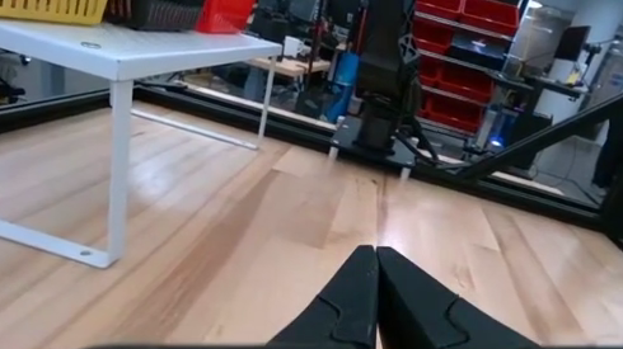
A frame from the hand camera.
Question: Along the viewing direction, how far away is the spot at 229,145?
Answer: 22 inches

Question: Can you tell how much farther the camera is from the spot at 547,18 than from the spot at 90,340?
Answer: 133 inches

Question: Say whether the spot at 523,265 is located less than 40 inches from the camera that shot this.
Answer: yes

Question: Which of the spot at 315,309 and the spot at 351,155 is at the greater distance from the camera?
Answer: the spot at 351,155

Question: Need depth of the spot at 246,126 from the camera.
Answer: 25 inches

